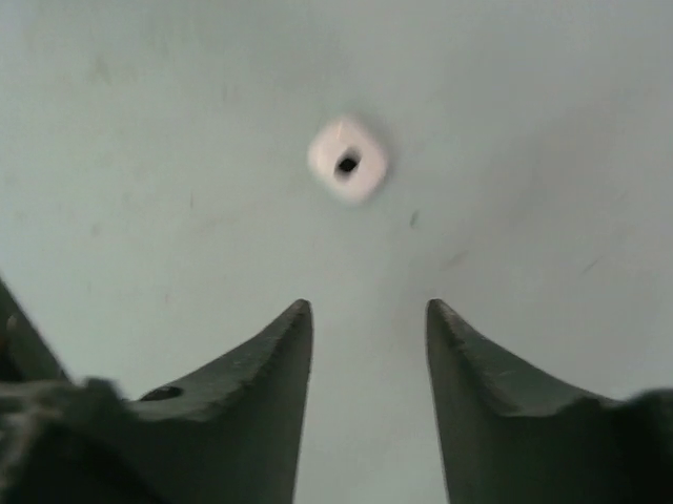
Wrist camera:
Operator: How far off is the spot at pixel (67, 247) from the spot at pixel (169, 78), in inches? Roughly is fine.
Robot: 5 in
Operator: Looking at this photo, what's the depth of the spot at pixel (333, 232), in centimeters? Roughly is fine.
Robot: 32 cm
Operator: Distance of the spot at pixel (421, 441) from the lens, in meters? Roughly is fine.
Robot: 0.35 m
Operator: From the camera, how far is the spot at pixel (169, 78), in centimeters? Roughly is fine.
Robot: 29 cm
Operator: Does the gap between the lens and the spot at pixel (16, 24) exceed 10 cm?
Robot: Yes
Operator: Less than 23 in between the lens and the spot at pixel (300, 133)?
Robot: Yes
